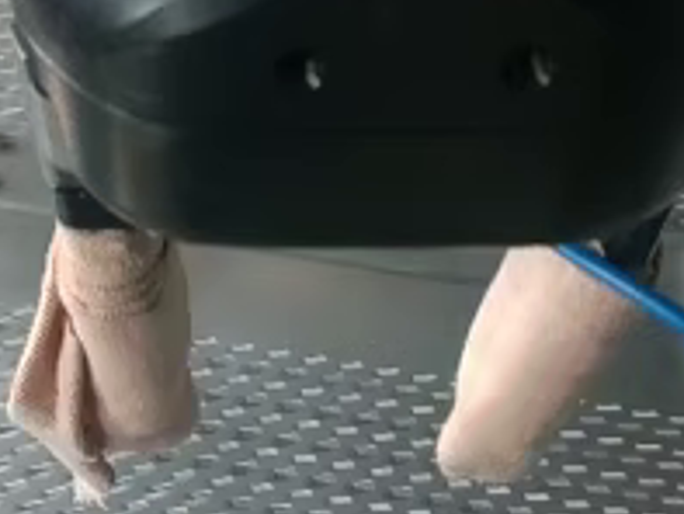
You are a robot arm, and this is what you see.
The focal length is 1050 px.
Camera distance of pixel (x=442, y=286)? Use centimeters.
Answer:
60.9 cm
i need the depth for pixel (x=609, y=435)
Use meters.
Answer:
0.565 m
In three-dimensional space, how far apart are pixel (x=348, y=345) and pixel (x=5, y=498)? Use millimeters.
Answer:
197 mm
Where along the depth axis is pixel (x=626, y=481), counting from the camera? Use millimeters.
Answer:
551 mm
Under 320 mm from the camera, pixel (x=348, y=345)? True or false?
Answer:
False
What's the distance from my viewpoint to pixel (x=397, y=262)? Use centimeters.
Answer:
61.4 cm
